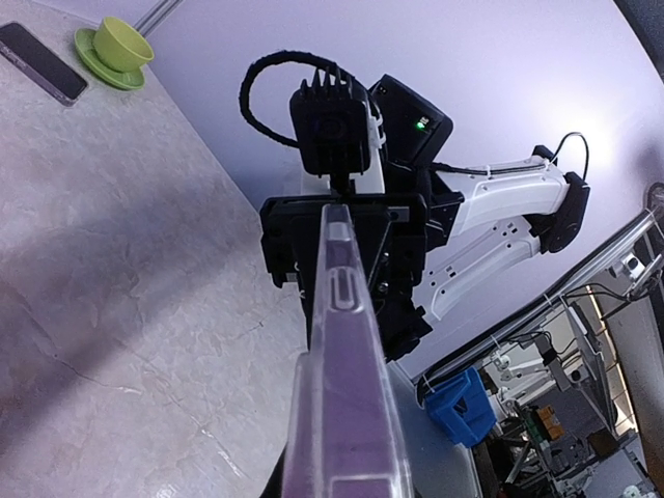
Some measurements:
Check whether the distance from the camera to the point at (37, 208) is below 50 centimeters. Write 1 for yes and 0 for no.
1
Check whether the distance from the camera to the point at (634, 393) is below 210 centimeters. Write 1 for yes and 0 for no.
0
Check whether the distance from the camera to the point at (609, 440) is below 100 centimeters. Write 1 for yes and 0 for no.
0
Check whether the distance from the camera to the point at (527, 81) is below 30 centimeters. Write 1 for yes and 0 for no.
0
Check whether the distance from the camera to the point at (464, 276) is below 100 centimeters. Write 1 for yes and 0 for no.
1
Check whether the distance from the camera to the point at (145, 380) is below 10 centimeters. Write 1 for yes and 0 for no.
0
